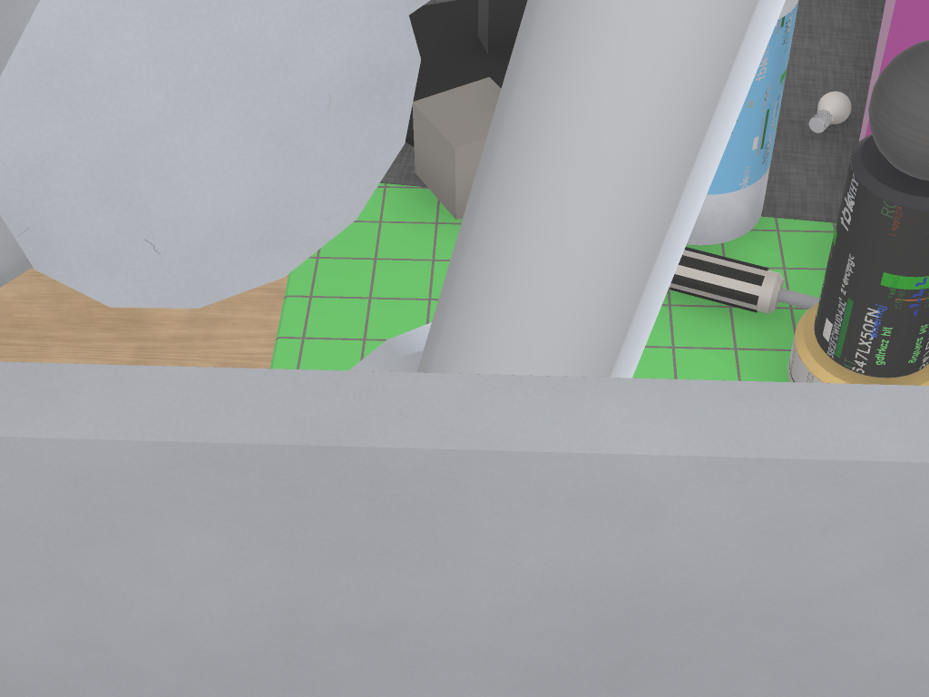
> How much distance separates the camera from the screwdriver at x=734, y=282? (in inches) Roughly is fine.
33 in
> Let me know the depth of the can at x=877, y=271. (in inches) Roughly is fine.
28 in
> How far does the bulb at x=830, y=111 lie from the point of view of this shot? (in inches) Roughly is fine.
38 in
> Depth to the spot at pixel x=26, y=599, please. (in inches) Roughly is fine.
12 in
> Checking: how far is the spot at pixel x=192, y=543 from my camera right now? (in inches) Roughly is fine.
12 in
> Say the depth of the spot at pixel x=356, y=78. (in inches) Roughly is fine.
13 in
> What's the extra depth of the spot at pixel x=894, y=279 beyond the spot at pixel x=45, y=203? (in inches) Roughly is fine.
16 in
